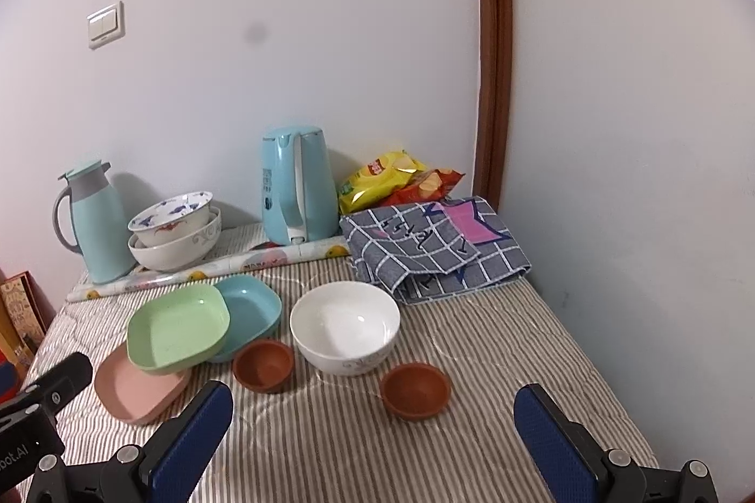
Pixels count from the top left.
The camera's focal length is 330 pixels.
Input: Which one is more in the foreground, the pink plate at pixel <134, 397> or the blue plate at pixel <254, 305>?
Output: The pink plate
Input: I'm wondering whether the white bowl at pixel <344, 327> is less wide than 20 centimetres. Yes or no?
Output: Yes
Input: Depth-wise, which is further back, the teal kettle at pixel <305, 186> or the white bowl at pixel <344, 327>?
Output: The teal kettle
